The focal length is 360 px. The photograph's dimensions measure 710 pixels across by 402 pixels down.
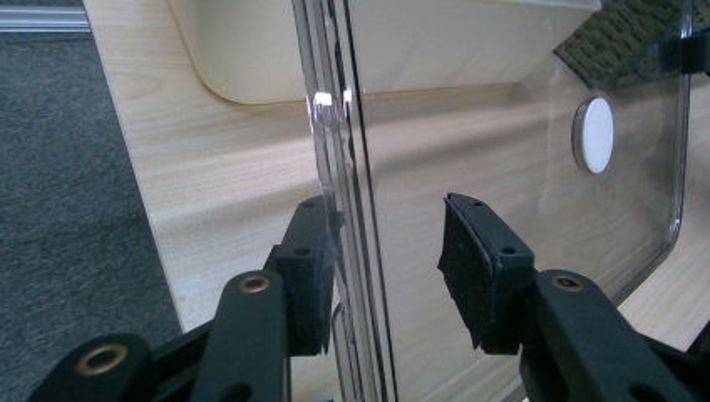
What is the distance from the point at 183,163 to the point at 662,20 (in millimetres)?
409

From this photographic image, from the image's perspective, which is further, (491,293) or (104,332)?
(104,332)

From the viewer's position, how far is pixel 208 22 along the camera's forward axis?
0.157m

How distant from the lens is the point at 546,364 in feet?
0.214

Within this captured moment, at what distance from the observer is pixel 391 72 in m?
0.221

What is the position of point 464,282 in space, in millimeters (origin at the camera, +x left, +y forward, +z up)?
(-26, 87, -19)

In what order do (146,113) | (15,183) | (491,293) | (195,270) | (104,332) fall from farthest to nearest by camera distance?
(15,183) > (104,332) > (146,113) > (195,270) > (491,293)

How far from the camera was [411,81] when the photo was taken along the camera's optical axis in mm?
240

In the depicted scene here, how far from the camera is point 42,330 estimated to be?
64.0 centimetres

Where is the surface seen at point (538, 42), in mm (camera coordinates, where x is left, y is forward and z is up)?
(-138, 272, 119)

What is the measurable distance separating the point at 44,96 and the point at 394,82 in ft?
3.266

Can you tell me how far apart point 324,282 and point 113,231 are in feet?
2.762

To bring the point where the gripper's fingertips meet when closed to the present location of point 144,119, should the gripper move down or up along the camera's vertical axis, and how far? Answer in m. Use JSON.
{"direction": "up", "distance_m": 0.046}

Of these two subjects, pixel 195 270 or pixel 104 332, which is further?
pixel 104 332

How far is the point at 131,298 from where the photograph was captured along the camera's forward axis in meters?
0.709

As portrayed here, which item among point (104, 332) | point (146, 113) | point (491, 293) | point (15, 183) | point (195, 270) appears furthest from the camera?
point (15, 183)

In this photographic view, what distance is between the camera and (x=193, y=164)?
16.6 centimetres

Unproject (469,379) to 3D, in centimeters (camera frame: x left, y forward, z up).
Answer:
(-5.1, 16.0, -7.9)

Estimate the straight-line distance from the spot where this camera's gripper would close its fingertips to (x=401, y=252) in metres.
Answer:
0.071

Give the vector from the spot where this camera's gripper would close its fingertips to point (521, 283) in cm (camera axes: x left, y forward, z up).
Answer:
(-2.4, -4.0, -0.9)

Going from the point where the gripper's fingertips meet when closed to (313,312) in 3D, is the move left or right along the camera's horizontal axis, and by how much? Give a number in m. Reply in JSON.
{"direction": "left", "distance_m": 0.018}

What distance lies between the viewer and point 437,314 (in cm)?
16.9

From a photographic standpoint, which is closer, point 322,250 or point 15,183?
point 322,250

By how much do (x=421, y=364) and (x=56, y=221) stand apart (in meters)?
0.856

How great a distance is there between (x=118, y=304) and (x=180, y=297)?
0.703 m

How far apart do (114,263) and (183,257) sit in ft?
2.378

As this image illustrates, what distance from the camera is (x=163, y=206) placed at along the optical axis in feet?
0.500
